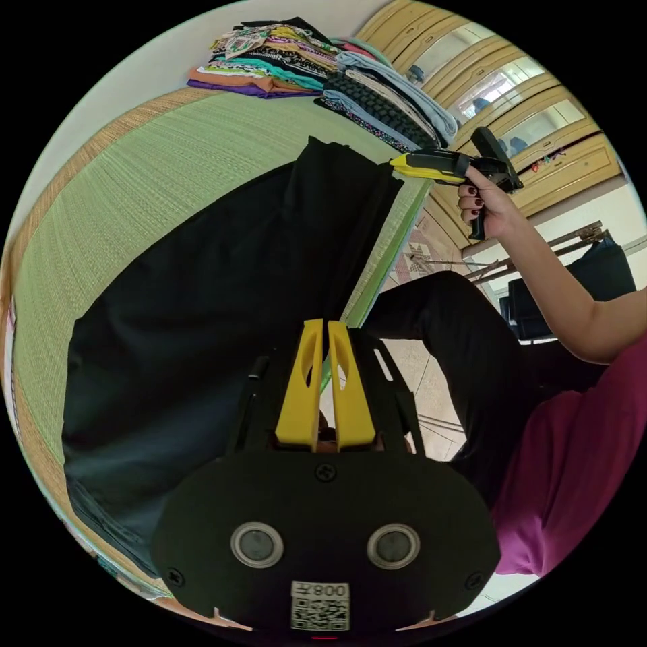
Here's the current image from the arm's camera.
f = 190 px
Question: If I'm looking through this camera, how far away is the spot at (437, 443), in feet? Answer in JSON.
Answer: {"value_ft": 4.1}

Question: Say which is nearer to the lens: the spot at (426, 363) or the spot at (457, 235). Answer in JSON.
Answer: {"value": "spot at (426, 363)"}

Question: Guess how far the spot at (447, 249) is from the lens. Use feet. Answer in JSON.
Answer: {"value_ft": 5.9}

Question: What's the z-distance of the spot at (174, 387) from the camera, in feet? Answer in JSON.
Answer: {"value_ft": 0.6}

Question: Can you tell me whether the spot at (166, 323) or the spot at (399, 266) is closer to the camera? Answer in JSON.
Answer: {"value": "spot at (166, 323)"}

